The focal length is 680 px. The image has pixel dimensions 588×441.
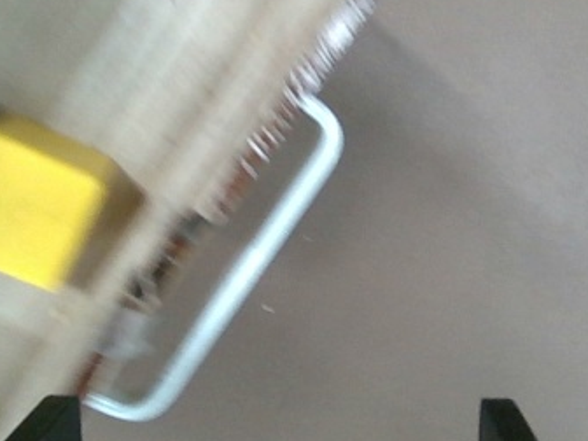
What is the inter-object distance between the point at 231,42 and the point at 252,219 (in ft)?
0.540

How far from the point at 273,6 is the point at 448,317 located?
0.903 ft

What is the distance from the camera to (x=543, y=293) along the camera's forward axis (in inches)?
19.31

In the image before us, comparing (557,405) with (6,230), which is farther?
(557,405)

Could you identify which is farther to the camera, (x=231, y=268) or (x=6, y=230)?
(x=231, y=268)

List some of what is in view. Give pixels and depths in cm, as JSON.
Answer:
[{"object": "handle", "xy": [254, 275], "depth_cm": 45.5}, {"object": "block", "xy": [27, 203], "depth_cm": 26.0}]

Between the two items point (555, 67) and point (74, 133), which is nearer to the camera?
point (74, 133)

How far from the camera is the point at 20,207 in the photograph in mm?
260

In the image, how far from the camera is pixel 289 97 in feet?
0.819

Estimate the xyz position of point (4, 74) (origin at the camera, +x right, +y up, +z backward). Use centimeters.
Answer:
(-12.5, 6.4, -29.5)

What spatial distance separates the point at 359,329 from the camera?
1.566 feet

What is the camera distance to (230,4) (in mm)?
299

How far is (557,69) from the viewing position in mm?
452

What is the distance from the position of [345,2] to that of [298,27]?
0.029 meters

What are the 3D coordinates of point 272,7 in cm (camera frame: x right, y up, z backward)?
(-1.0, 9.6, -29.9)

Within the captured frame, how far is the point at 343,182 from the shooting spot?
0.450m

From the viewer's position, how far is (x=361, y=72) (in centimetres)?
43.4
